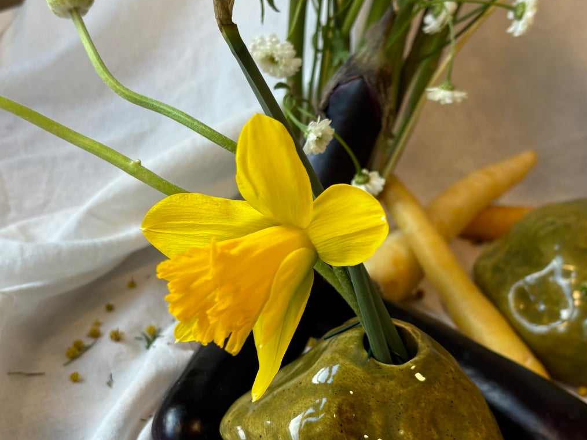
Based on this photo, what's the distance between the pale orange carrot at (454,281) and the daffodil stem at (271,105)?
8.3 inches.
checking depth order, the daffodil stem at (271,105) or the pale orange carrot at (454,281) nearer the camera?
The daffodil stem.
